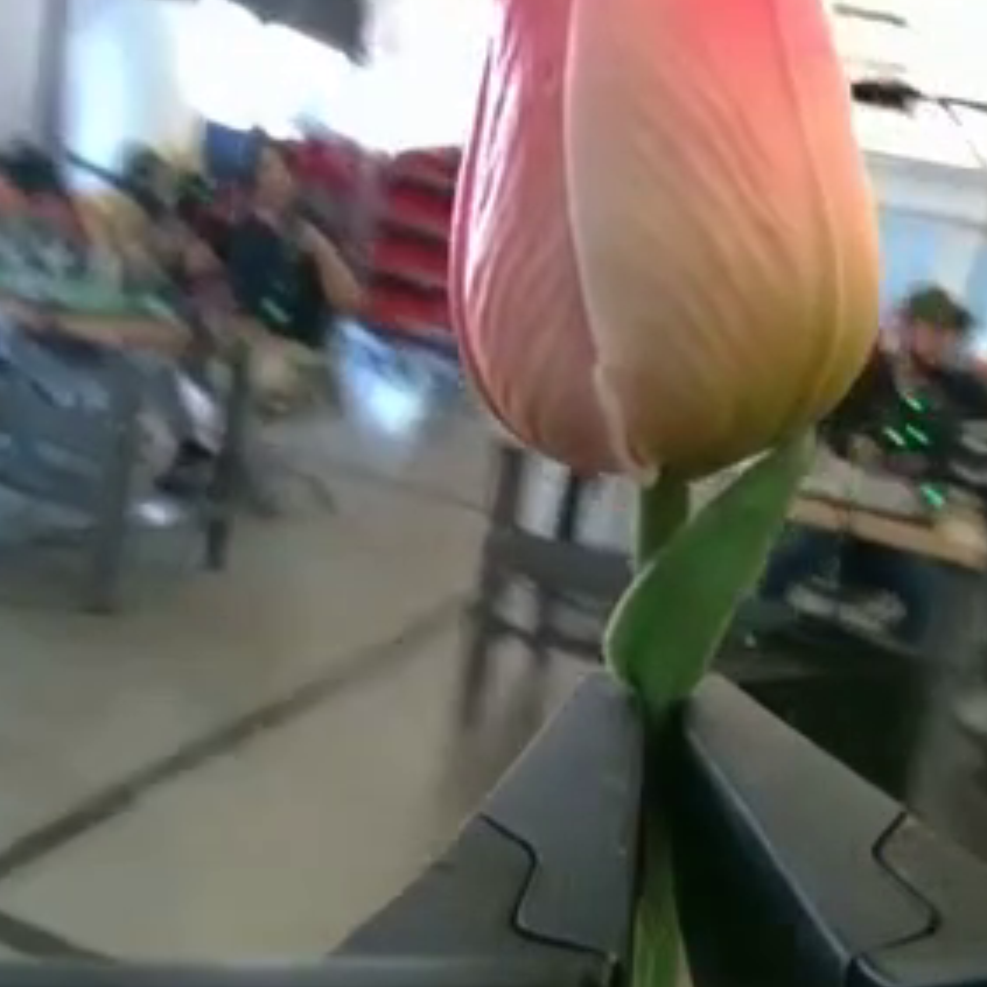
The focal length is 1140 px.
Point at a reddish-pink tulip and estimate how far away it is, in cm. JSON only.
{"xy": [666, 243], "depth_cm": 9.2}
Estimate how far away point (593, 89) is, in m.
0.091
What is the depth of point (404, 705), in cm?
311.6
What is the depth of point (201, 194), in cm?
383.8
